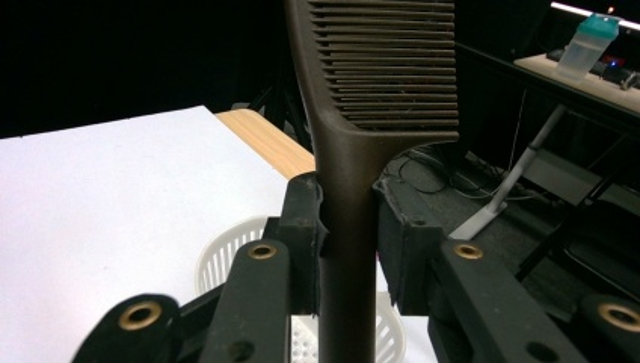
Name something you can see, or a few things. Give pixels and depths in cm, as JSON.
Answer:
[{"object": "dark comb", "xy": [355, 152], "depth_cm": 8.0}]

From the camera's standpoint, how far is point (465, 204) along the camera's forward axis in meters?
1.625

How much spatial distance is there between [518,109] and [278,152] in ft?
4.888

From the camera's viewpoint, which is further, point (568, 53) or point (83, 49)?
point (568, 53)

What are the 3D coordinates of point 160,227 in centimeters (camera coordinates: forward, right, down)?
(34.3, -16.7, 4.9)

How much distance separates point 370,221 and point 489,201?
70.16 inches

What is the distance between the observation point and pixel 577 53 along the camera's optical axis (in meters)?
0.906

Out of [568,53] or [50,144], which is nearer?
[50,144]

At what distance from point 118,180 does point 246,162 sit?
0.157 metres

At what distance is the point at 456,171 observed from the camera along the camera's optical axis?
172.0 centimetres

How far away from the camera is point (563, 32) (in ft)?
4.171

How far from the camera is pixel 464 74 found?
57.80 inches

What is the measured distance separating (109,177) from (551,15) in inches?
62.76

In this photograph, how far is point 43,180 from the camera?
361mm

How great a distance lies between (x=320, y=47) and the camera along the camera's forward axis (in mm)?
80

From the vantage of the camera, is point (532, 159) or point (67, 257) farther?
point (532, 159)

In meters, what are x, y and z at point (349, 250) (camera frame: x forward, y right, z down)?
(0.086, 0.008, 0.018)

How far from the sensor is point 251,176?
1.445ft
